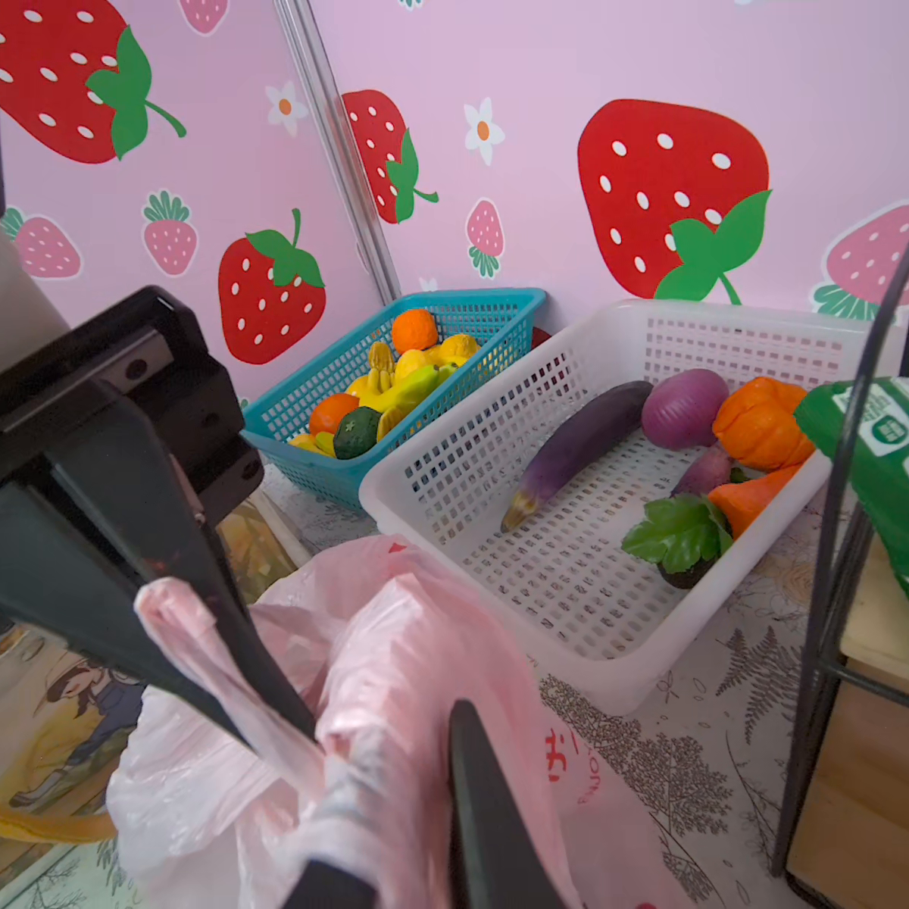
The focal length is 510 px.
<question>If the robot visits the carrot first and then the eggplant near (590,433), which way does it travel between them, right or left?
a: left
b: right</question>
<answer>a: left</answer>
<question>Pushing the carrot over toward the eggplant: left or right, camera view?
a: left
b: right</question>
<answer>a: left</answer>
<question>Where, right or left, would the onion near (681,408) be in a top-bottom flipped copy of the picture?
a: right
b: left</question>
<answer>a: right</answer>
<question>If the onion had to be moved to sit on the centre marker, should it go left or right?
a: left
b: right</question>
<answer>a: left</answer>
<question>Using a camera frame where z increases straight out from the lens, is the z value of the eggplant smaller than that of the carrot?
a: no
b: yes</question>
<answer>a: no</answer>
